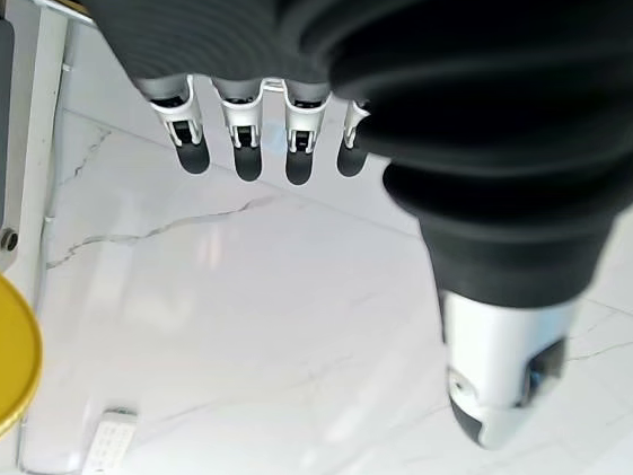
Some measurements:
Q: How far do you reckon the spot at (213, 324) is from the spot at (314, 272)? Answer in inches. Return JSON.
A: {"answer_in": 8.3}
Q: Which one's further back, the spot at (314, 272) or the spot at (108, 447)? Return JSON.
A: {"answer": "spot at (108, 447)"}
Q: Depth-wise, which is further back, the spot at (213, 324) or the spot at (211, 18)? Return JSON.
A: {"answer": "spot at (213, 324)"}
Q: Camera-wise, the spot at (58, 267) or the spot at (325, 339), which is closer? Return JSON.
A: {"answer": "spot at (58, 267)"}
